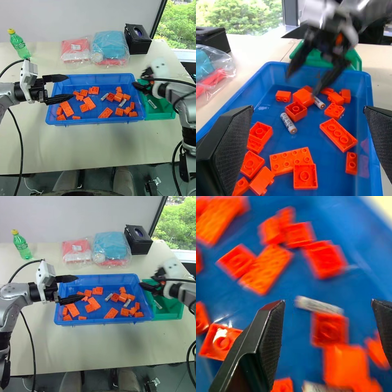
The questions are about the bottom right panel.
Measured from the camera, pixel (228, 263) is 19.0 centimeters away.
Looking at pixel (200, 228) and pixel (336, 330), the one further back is pixel (200, 228).
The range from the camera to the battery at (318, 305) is 16.7 centimeters.
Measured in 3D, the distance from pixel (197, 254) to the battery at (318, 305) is 15.8 centimeters.
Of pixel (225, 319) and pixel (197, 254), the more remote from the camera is pixel (197, 254).
